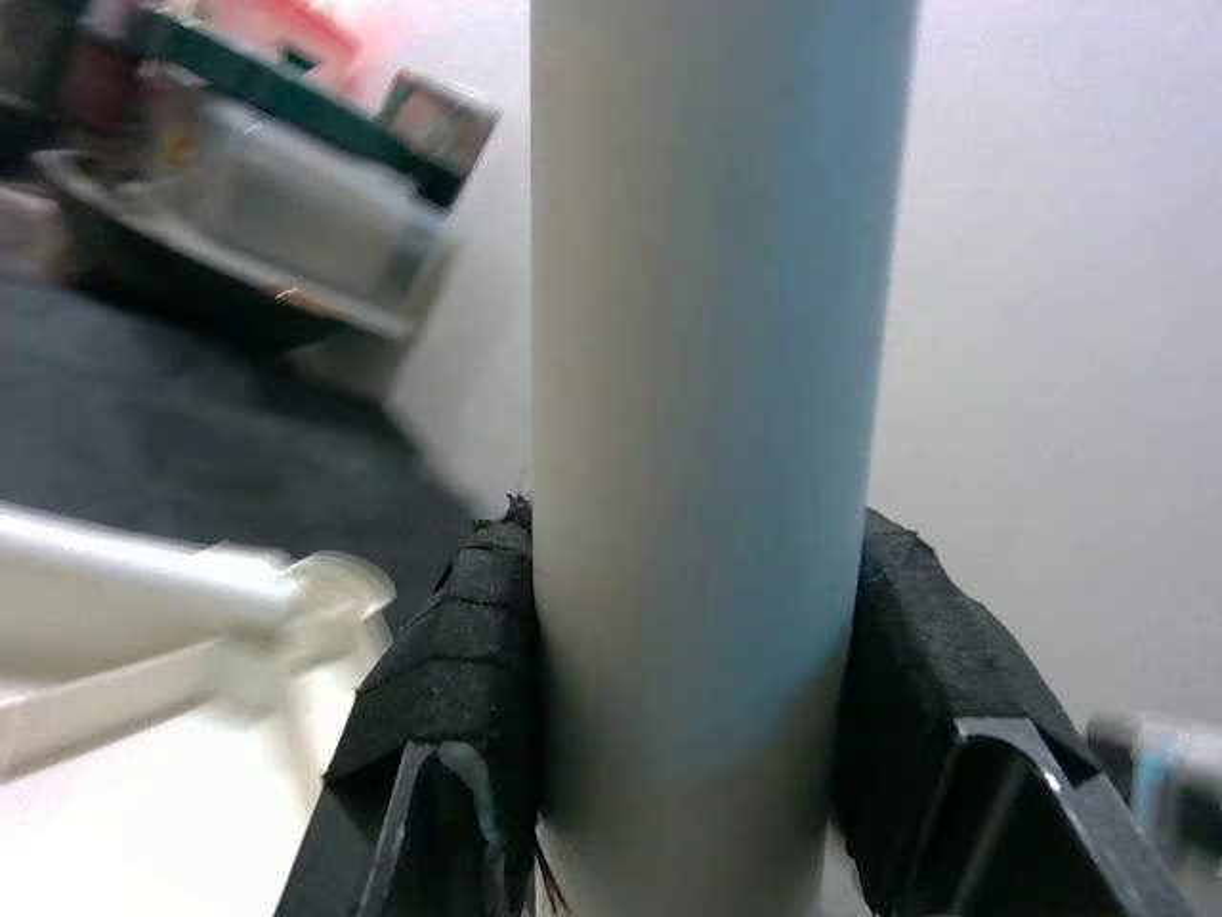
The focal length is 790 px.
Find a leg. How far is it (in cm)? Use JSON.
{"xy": [705, 384], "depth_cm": 6.0}
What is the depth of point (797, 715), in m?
0.069
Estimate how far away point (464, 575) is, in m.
0.076
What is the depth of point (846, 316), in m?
0.062
